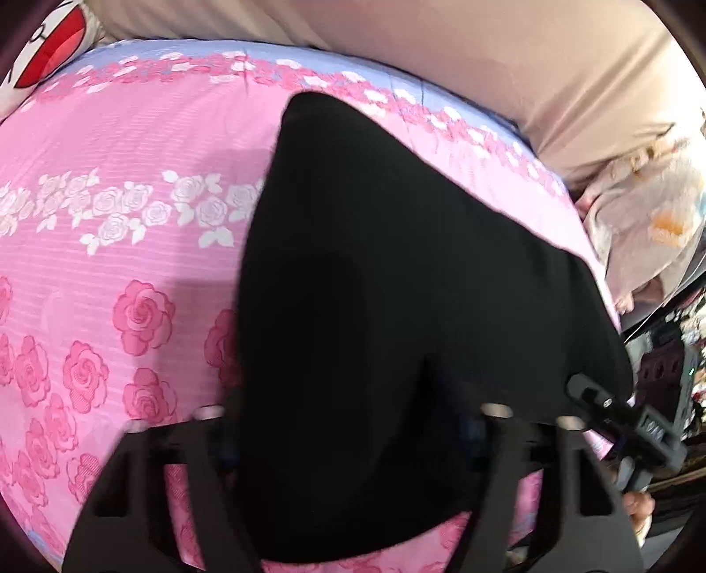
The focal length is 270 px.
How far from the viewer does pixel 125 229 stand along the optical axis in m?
0.10

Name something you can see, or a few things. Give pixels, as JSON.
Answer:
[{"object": "pants", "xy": [396, 286]}, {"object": "bedspread", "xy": [110, 154]}]

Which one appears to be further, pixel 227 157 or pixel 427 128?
pixel 427 128

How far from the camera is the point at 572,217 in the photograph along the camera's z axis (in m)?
0.43

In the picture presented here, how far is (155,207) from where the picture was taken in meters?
0.11

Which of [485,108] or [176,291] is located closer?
[176,291]

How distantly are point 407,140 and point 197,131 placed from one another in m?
0.20

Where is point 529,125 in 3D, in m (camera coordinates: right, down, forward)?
(0.374, -0.337, 0.408)

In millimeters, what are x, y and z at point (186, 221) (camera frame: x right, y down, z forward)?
(-86, -32, 116)

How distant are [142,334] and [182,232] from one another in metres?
0.05

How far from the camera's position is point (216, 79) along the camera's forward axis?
0.20 meters

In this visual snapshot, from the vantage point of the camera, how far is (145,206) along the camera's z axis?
0.11 meters

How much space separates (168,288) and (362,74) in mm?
387

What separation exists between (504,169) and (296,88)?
0.32m

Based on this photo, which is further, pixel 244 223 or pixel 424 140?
pixel 424 140

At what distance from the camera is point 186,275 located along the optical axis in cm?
10.6

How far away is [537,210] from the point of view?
12.97 inches

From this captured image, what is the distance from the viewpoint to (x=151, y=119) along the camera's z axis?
0.14 m
